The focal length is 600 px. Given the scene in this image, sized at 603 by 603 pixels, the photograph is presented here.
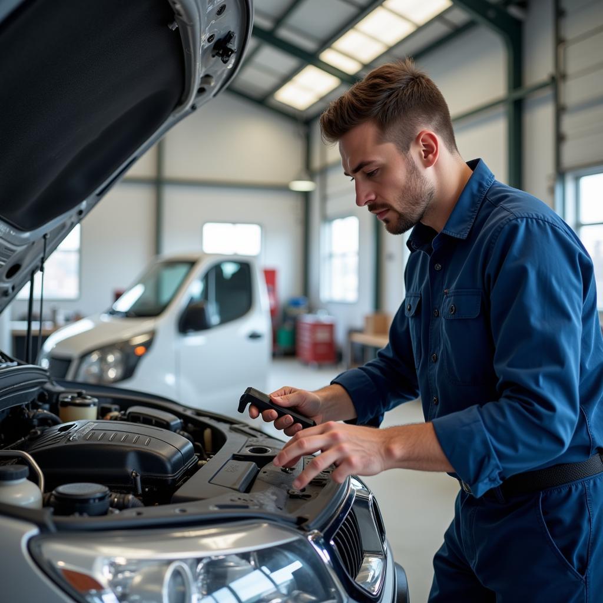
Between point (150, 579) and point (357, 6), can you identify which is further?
point (357, 6)

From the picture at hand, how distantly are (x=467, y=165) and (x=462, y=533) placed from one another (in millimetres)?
885

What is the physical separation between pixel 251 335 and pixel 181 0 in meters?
3.26

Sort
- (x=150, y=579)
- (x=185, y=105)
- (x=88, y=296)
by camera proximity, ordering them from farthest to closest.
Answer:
(x=88, y=296) → (x=185, y=105) → (x=150, y=579)

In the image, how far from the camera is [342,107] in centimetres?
134

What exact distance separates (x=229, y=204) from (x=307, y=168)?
1.69 meters

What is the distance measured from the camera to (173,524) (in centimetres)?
101

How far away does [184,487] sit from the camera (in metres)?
1.23

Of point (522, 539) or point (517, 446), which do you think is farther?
point (522, 539)

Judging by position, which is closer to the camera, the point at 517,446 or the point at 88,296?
the point at 517,446

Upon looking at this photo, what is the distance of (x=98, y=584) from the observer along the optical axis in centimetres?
90

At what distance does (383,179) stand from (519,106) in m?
5.71

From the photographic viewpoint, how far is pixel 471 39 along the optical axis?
7.07 metres

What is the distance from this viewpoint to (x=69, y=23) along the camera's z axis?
1.18 m

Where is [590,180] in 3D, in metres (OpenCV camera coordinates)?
(2.71, -1.14, 5.61)

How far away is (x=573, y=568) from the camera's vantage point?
1.19 meters

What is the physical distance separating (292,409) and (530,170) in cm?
546

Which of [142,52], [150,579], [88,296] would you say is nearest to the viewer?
[150,579]

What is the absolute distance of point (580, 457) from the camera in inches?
48.1

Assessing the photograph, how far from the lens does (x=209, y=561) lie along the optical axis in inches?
38.4

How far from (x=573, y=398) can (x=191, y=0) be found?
1.12 meters

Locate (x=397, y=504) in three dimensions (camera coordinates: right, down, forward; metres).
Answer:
(0.58, 1.23, 3.62)

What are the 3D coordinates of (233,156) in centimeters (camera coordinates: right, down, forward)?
(-127, -271, 1119)
